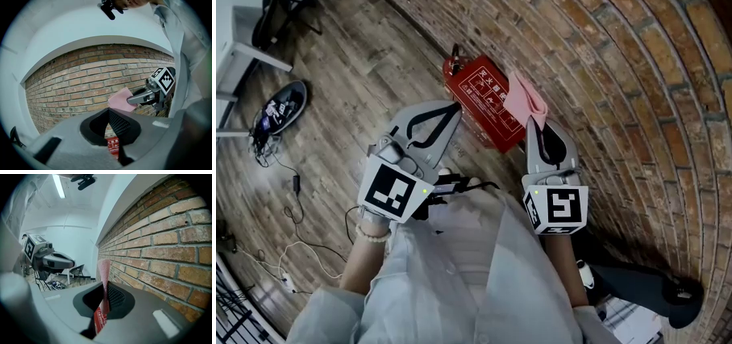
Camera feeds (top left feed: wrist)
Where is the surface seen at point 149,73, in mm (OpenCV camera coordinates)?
(482, -122, 454)

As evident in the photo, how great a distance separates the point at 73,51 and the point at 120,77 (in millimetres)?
530

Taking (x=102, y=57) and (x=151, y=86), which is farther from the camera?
(x=102, y=57)

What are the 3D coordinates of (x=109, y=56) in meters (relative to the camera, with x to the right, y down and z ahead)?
(0.029, -0.252, 0.426)

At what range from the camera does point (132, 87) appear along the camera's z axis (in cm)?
42.7

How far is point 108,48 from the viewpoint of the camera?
42.8 centimetres

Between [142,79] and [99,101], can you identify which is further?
[142,79]

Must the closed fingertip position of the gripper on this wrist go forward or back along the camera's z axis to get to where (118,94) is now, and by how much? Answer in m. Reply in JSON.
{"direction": "forward", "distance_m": 0.087}

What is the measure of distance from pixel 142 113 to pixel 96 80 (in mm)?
583

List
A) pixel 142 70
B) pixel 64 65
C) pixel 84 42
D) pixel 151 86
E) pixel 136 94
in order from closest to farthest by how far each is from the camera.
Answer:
pixel 151 86
pixel 136 94
pixel 84 42
pixel 64 65
pixel 142 70

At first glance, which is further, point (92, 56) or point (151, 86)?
point (92, 56)

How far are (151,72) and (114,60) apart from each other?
45.7cm

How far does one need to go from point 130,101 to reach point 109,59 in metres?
0.388

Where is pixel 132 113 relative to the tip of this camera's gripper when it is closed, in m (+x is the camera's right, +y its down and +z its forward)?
(0.037, -0.001, -0.034)

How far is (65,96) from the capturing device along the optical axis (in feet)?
1.230

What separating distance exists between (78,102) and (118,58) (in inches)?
21.40

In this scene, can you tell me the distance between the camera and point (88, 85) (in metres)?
0.399

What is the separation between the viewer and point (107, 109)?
0.326 ft

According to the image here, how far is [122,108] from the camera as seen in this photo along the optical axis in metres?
0.197

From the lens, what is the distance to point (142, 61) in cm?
45.5

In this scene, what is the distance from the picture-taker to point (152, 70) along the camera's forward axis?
461 millimetres

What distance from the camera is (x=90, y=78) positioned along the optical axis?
15.85 inches

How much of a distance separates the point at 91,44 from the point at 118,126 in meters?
0.530

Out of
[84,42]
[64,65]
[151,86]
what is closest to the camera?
[151,86]

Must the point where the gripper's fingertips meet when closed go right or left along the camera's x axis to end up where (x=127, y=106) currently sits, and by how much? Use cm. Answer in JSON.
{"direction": "right", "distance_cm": 7.9}

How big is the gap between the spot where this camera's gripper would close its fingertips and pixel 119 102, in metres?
0.101

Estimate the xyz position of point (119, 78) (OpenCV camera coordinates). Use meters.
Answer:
(0.113, -0.051, 0.422)
